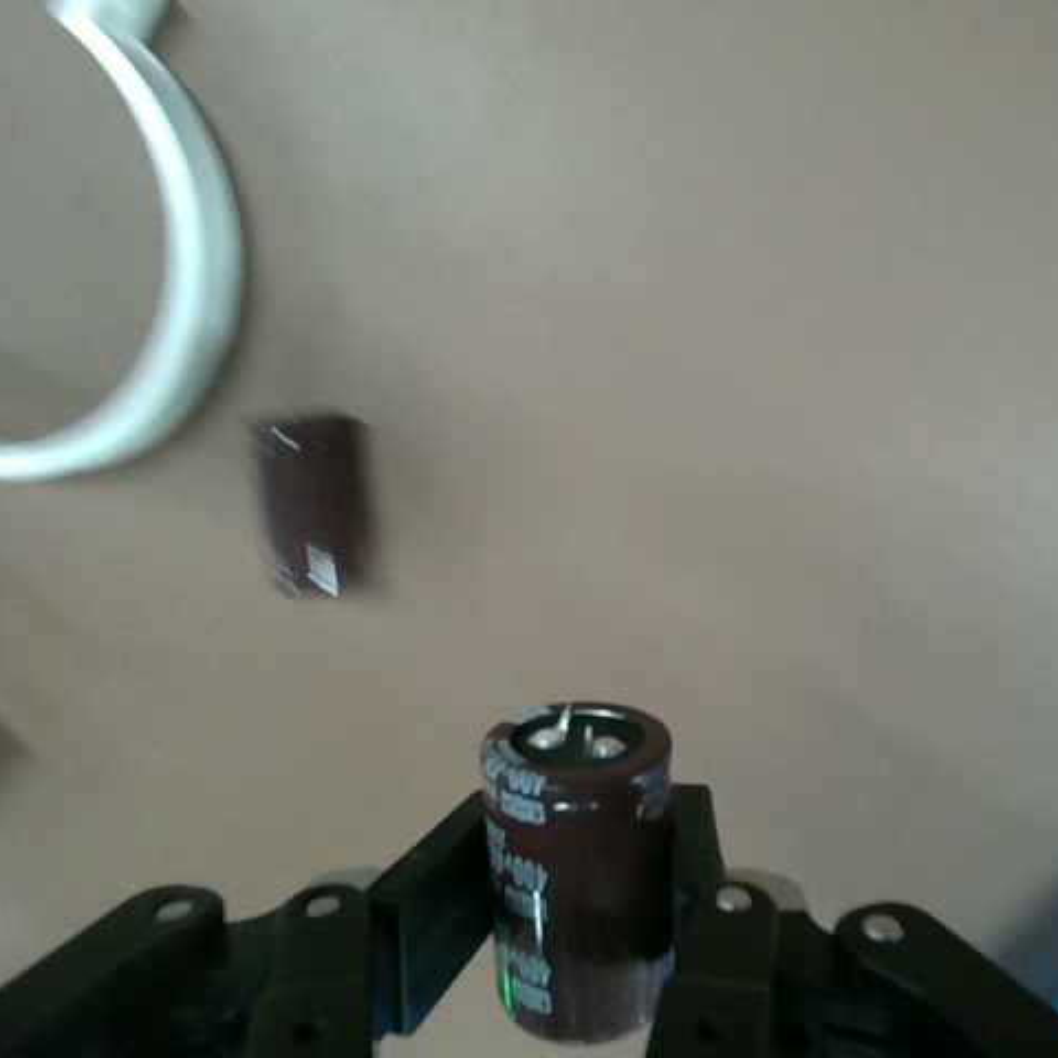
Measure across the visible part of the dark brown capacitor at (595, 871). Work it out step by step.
Physical span ~ 2.8 cm
Opposite edges: (491, 876), (674, 868)
Apparent span = sqrt((674 - 491)**2 + (876 - 868)**2) = 183 px
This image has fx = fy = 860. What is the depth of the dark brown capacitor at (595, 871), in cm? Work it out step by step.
Depth = focal length * physical span / apparent span = 860 * 2.8 / 183 = 13.2 cm
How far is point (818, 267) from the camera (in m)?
0.279
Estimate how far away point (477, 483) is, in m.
0.305
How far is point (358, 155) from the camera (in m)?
0.283
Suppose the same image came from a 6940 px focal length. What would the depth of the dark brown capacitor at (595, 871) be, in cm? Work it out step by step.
Depth = focal length * physical span / apparent span = 6940 * 2.8 / 183 = 106.2 cm
